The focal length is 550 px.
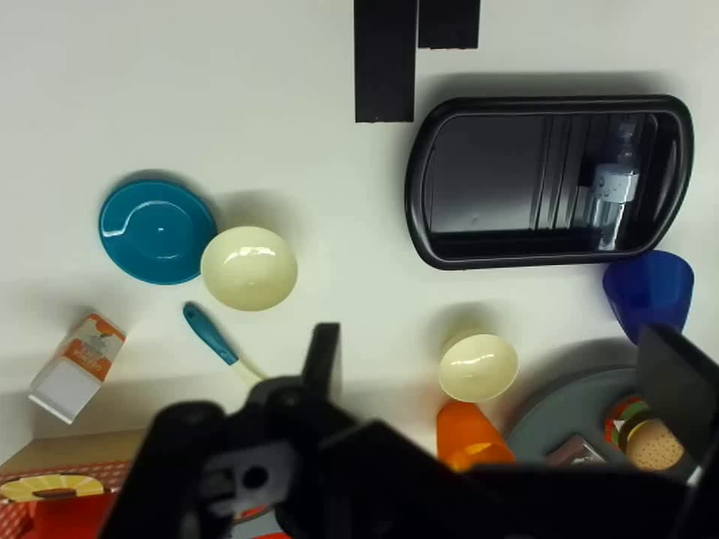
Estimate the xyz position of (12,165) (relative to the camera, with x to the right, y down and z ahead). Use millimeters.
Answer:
(-281, -85, 458)

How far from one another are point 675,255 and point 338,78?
14.09 inches

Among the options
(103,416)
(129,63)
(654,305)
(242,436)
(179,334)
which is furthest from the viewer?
(103,416)

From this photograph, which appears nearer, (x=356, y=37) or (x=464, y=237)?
(x=356, y=37)

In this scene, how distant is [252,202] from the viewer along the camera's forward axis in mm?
488

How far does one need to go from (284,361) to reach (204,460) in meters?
0.475

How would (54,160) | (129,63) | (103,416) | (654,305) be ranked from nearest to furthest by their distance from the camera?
1. (129,63)
2. (54,160)
3. (654,305)
4. (103,416)

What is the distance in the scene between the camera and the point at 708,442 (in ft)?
0.393

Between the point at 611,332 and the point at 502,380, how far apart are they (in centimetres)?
13.7

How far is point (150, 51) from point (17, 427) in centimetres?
40.5

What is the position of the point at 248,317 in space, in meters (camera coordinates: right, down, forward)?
(-0.108, 0.046, 0.538)

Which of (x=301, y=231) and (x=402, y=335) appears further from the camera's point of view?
(x=402, y=335)

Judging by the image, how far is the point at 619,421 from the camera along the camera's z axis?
0.600m

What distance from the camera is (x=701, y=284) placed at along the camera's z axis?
1.857 ft

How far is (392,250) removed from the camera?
1.705 ft

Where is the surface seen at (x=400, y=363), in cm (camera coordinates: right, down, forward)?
(4.3, 9.9, 57.8)

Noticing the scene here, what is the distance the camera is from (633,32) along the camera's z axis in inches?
17.65

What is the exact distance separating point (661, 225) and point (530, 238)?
118 millimetres

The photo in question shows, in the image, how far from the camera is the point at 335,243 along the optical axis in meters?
0.512

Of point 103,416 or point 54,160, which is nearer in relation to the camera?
point 54,160

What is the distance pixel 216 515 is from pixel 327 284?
1.384ft

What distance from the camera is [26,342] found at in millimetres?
531

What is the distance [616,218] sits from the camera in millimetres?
500
